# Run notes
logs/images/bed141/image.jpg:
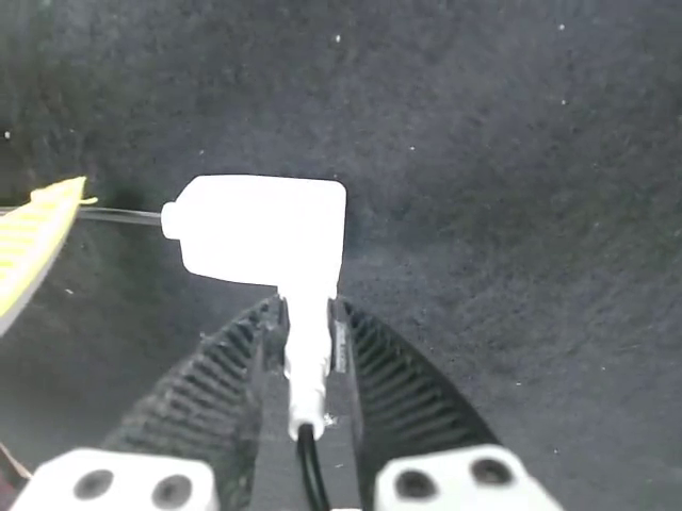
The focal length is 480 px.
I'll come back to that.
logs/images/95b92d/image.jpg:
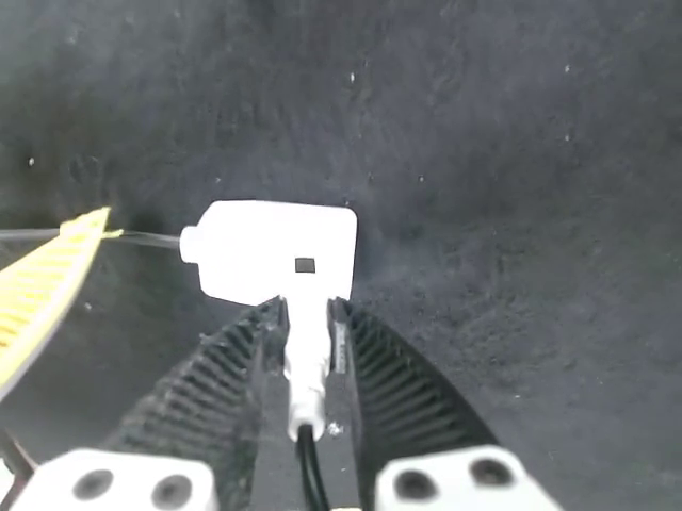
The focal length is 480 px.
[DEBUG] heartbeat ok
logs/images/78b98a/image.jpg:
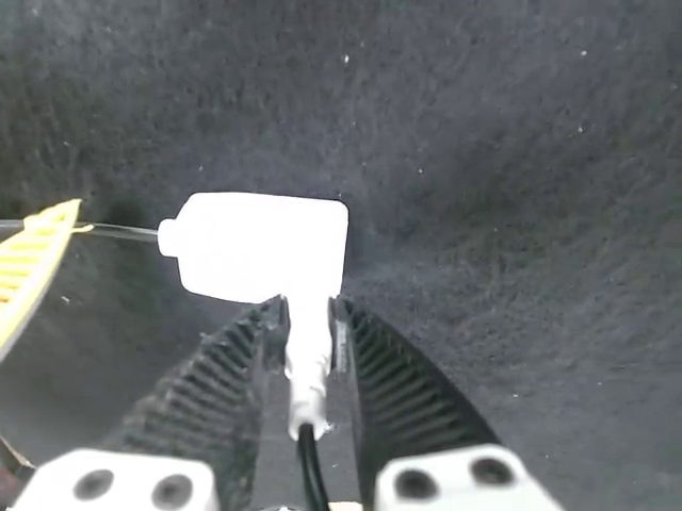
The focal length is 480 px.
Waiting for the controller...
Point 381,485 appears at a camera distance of 73 millimetres.
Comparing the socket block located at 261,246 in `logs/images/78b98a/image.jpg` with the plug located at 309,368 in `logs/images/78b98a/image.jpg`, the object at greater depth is the socket block.
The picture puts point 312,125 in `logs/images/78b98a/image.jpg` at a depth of 131 millimetres.
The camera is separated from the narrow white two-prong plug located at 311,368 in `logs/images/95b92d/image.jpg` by 118 millimetres.
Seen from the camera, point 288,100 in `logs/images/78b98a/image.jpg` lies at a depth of 127 millimetres.
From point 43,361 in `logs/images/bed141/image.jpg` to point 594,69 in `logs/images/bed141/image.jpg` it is 220 millimetres.
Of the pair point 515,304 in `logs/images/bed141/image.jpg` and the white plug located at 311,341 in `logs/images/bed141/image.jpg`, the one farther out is point 515,304 in `logs/images/bed141/image.jpg`.
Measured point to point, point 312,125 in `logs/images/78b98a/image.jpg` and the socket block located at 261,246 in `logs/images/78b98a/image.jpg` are 37 millimetres apart.
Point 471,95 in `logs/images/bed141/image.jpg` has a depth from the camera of 134 millimetres.
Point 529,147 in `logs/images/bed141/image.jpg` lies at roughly 140 millimetres from the camera.
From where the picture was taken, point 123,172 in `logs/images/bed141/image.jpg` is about 152 millimetres away.
